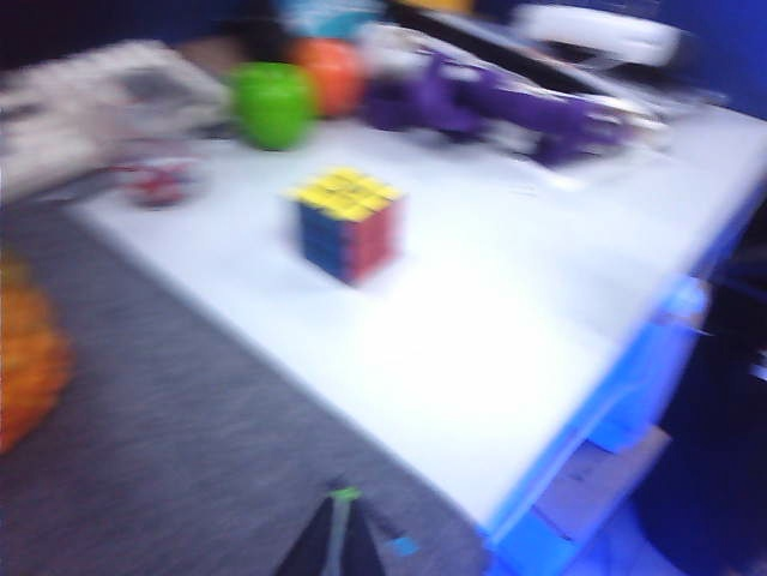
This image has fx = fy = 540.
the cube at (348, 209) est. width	2.7 in
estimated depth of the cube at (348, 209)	14.5 in
